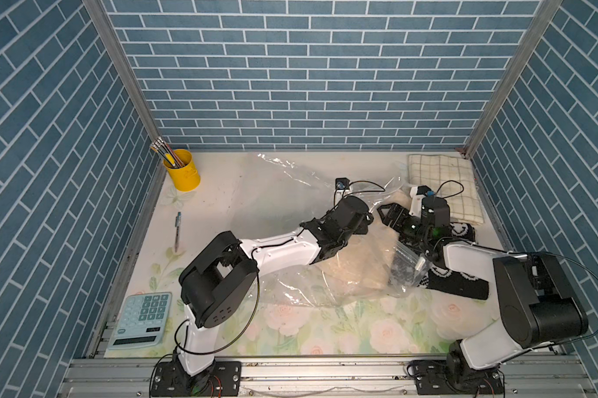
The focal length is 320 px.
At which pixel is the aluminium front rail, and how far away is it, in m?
(335, 393), 0.740 m
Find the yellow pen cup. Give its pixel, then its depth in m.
(186, 177), 1.053 m
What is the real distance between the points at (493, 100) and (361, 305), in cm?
80.6
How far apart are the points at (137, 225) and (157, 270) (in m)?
0.227
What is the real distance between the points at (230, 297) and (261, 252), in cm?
8.8
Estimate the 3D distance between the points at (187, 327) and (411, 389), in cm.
53.9
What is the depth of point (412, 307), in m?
0.867
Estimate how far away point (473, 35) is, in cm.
92.1
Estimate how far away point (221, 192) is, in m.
1.116
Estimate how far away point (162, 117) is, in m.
1.143
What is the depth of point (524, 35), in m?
0.925
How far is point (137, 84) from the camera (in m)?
1.032
